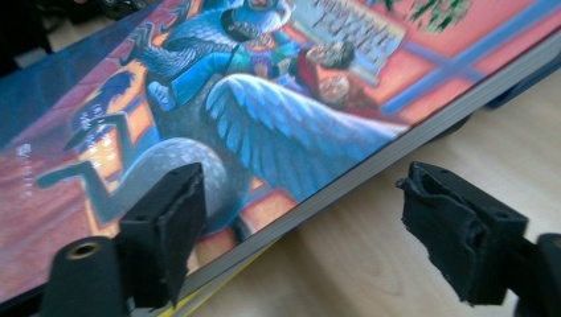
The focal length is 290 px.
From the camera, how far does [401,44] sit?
13.6cm

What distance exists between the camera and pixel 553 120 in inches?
6.87

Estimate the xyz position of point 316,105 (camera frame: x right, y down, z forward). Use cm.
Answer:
(1.7, -2.5, 13.4)

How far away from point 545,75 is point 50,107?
0.993 feet

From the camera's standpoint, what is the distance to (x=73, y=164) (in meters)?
0.13

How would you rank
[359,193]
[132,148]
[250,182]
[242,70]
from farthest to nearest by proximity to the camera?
[359,193], [242,70], [132,148], [250,182]

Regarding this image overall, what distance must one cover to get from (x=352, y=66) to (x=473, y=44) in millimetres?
50

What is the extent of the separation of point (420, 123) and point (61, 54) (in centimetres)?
20.9

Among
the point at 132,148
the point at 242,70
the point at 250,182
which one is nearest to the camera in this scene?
the point at 250,182

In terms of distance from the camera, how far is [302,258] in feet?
0.52

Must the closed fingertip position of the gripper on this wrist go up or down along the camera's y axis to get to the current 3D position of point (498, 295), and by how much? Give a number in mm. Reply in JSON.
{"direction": "down", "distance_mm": 23}

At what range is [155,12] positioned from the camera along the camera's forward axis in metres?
0.19

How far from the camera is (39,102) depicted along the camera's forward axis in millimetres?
161

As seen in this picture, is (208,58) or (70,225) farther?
(208,58)

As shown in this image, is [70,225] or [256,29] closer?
[70,225]

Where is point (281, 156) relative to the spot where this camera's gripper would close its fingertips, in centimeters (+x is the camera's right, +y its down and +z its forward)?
(-0.8, -0.9, 0.2)

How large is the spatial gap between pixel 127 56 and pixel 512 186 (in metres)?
0.23

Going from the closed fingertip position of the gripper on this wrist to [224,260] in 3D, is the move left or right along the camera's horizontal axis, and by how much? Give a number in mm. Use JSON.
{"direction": "left", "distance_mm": 28}

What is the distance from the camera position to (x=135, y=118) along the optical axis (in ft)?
0.47

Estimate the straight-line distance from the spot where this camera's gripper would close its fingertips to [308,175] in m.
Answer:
0.008

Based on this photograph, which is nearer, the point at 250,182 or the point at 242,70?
the point at 250,182

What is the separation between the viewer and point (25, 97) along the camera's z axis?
0.539ft

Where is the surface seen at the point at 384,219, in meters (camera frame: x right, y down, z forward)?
(0.059, 0.034, 0.163)

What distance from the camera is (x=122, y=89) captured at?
0.517ft

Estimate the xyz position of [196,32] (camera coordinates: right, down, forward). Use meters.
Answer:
(-0.050, -0.077, 0.172)

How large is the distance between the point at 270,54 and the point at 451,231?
11.8 centimetres

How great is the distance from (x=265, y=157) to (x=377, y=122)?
5.1cm
